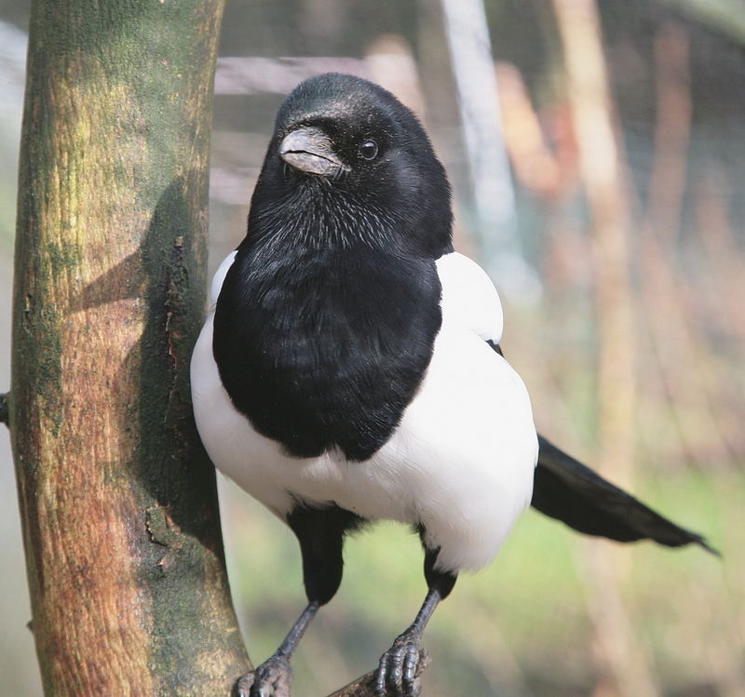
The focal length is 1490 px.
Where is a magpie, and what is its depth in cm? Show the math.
Pixel: (377, 371)
Endpoints: (293, 92), (414, 692)
Span in the image = √((414 − 293)² + (692 − 92)²) = 612 px
Physical span ≈ 22.0 cm
Distance from the camera = focal length × physical span ÷ span in the image = 1490 × 22.0 ÷ 612 = 53.6 cm
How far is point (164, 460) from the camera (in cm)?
54.5
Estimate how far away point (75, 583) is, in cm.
53.1
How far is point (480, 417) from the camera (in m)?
0.537
